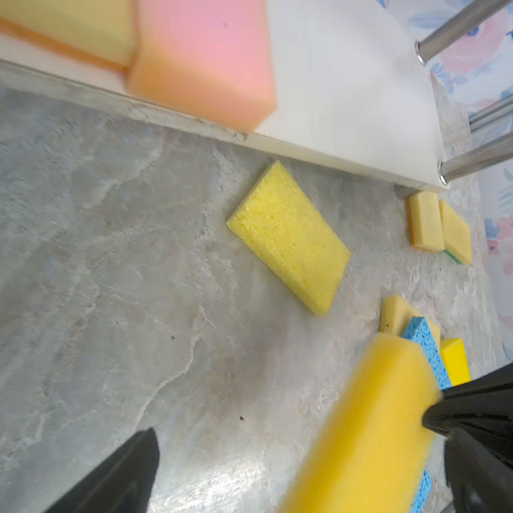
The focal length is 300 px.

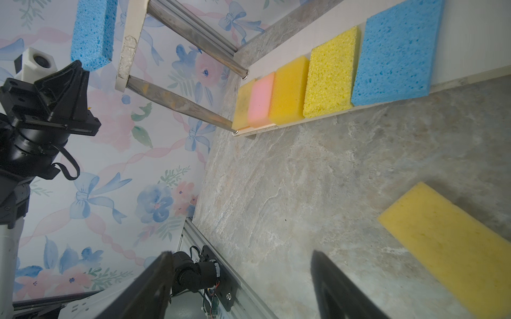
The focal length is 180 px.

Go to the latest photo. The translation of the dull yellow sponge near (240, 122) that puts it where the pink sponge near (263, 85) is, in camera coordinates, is 5.2 cm right, 6.6 cm up and 5.5 cm back.
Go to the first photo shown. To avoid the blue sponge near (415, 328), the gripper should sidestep left.
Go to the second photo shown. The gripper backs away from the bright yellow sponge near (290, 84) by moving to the left.
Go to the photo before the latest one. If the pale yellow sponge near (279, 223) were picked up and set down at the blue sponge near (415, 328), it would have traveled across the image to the right.
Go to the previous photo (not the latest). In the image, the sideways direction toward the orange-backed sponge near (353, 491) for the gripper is right.
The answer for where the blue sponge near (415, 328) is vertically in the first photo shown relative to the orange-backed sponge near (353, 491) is up.
